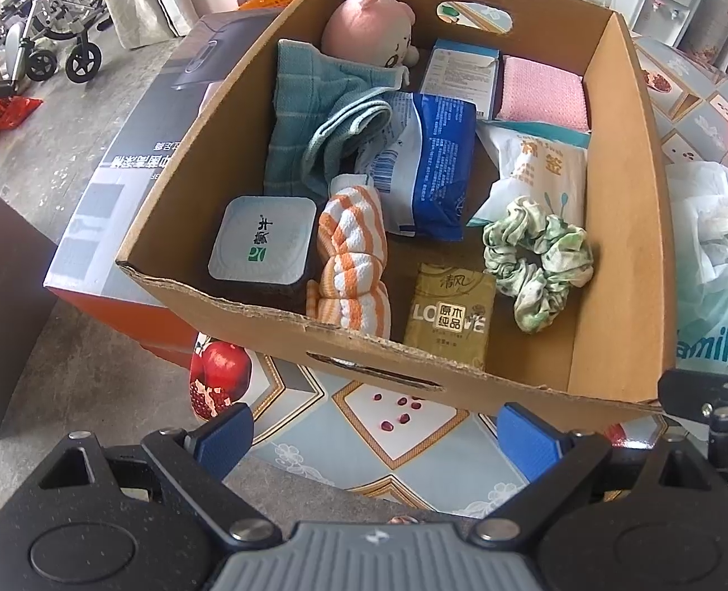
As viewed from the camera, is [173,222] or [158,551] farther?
[173,222]

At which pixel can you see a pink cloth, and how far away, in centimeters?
(545, 92), 35.1 centimeters

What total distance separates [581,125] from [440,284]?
22.6 cm

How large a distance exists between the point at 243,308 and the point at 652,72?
609 millimetres

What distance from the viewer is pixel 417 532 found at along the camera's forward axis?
5.9 centimetres

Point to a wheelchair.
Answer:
(53, 14)

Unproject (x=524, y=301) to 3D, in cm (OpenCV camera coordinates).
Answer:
(10.9, 0.4, 27.2)

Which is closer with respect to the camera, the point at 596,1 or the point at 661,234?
the point at 661,234

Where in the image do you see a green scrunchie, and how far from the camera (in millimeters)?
(539, 260), 289 millimeters

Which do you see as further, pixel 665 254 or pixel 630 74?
pixel 630 74

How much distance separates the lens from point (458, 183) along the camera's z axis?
0.948ft

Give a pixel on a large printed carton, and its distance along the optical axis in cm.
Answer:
(147,153), 45.6 cm

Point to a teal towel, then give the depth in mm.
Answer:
[310, 109], 304 mm

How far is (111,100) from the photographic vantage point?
118.0 centimetres

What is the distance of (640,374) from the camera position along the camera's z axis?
0.179 meters

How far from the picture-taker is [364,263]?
0.246 metres

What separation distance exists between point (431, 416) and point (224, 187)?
213 mm

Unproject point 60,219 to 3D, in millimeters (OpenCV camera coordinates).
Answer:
(-891, -234, 983)

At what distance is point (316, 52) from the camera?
0.294 meters

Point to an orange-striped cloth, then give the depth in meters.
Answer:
[351, 260], 0.247 meters

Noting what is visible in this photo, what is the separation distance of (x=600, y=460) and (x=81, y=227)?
0.533 metres

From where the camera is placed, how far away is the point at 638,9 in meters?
1.090

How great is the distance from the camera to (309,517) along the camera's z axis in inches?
26.11
